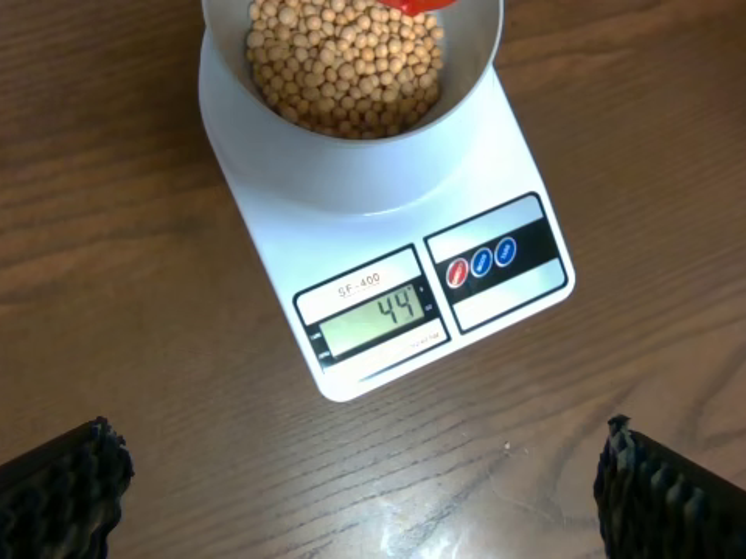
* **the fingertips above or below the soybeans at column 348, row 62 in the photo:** below
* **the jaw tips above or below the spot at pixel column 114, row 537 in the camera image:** above
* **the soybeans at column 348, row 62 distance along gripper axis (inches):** 7
